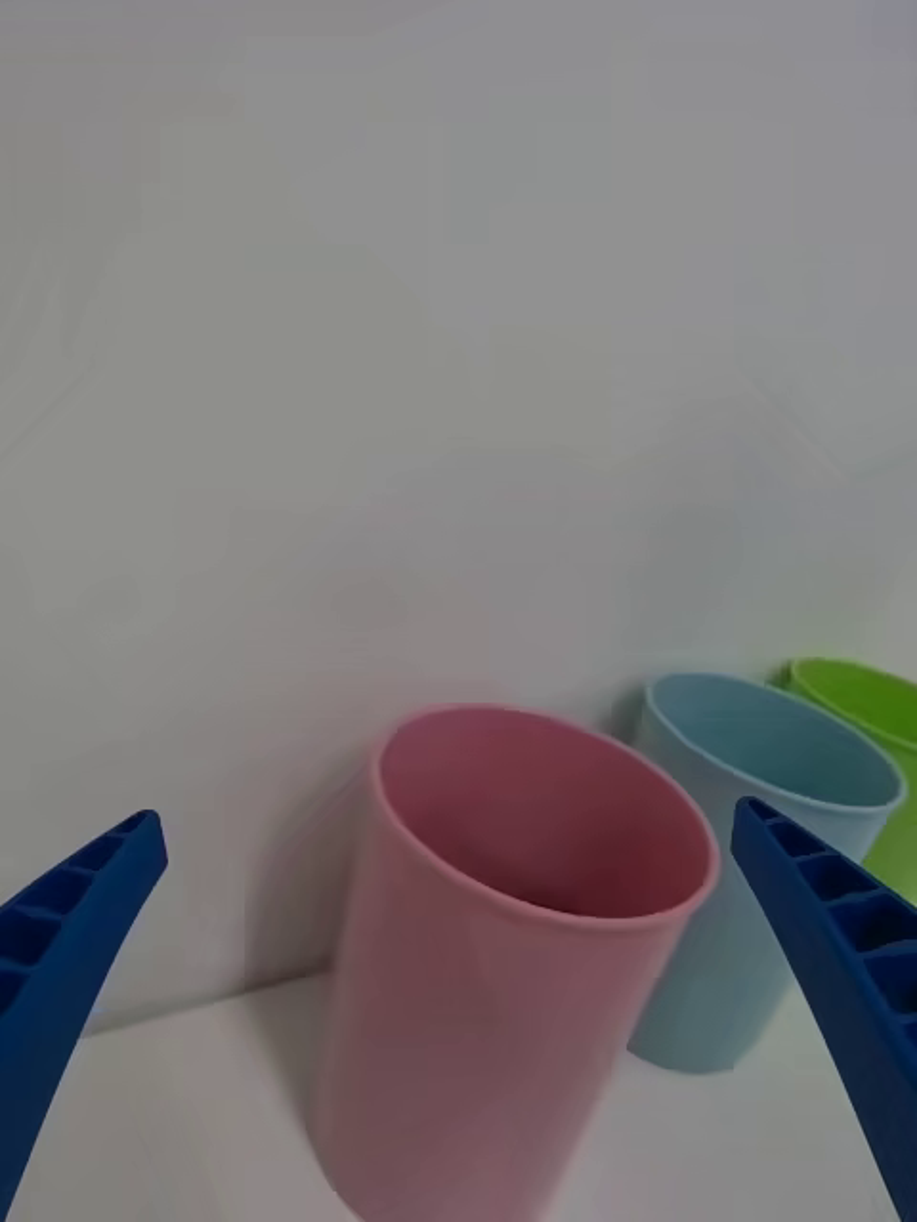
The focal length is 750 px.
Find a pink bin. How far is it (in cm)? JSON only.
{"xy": [505, 919], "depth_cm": 28.4}
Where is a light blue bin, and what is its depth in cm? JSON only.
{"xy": [726, 974], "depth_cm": 46.0}
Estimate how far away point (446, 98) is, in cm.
31.7
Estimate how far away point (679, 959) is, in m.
0.47
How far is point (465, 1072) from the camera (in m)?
0.32
